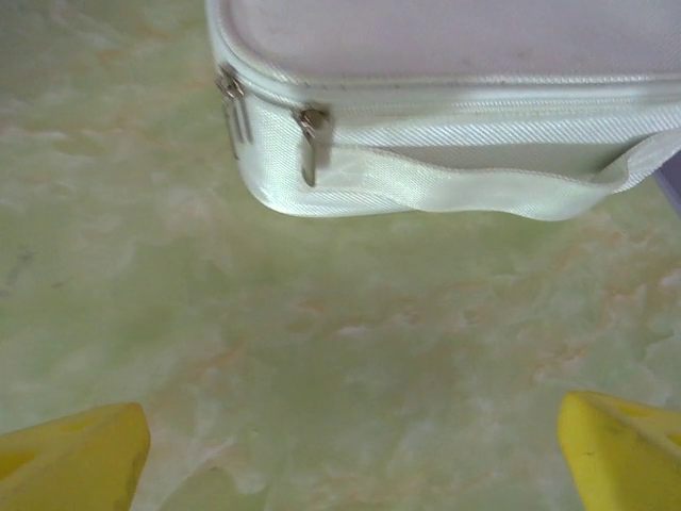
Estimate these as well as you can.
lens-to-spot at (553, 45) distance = 162 mm.
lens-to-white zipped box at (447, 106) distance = 152 mm.
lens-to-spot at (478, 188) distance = 184 mm.
